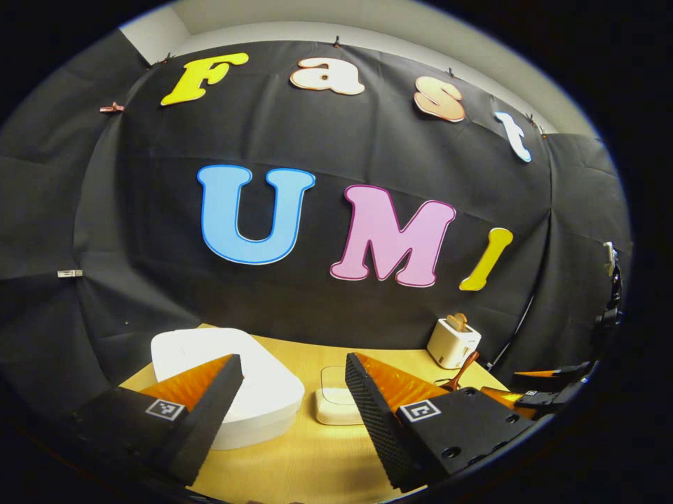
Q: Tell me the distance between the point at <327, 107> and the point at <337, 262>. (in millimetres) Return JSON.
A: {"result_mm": 512}
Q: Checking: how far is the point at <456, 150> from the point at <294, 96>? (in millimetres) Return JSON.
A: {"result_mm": 513}
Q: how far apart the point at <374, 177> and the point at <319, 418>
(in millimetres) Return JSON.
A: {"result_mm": 677}
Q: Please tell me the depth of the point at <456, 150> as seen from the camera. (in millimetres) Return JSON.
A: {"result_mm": 567}
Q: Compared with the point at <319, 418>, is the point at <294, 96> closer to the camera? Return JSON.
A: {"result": false}
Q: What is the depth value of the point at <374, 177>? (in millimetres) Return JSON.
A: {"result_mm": 573}
